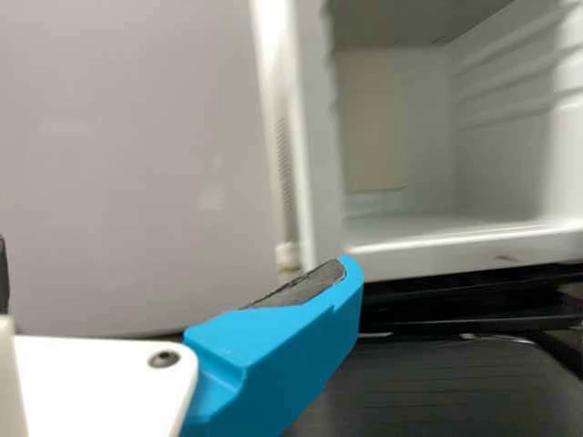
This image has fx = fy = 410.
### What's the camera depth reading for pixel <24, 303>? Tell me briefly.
That's 40.5cm.

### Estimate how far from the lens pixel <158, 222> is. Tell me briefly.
39.0cm.

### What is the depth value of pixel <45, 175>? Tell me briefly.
It's about 39.0cm away.

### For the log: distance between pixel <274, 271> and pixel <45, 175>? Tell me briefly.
Roughly 23.5cm.

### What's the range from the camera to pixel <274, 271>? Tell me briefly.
39.7cm, roughly.

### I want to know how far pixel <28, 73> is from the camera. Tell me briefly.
38.0cm.

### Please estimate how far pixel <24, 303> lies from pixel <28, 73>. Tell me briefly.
They're about 22.0cm apart.

